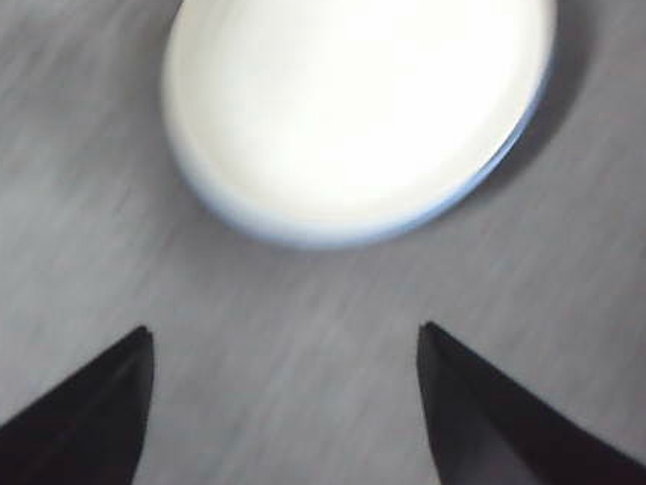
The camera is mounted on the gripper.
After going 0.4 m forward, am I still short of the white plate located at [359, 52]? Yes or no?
No
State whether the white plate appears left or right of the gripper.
right
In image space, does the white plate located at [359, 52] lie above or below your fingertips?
Above
